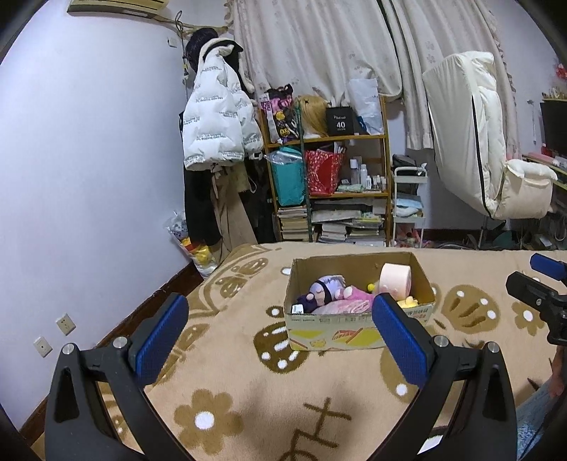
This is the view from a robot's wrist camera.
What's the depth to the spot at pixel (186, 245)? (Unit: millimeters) 1210 mm
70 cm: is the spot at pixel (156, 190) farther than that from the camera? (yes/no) yes
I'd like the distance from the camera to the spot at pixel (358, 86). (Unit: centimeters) 92.3 cm
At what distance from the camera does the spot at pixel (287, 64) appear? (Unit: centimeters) 109.0 cm
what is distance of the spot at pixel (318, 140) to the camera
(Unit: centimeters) 109.7 cm
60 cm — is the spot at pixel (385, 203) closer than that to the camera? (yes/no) no
